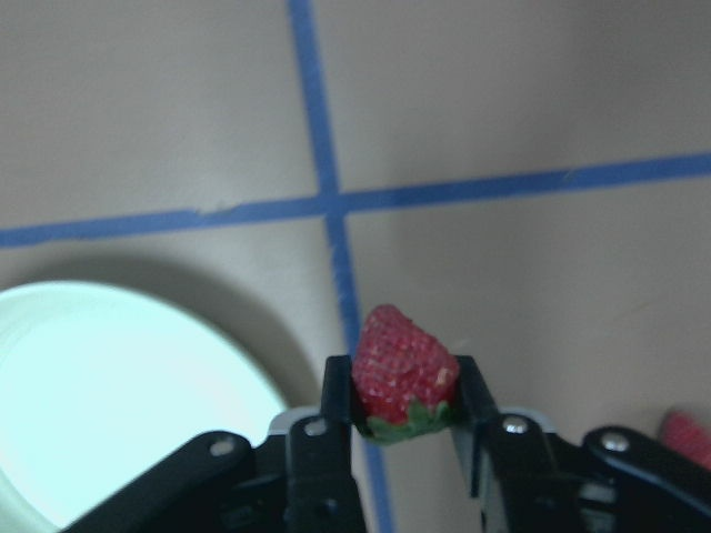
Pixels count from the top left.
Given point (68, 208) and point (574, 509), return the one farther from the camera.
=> Point (68, 208).
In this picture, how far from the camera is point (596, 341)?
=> 23.0cm.
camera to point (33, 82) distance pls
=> 21.8cm.
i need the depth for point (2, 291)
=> 24.7cm.
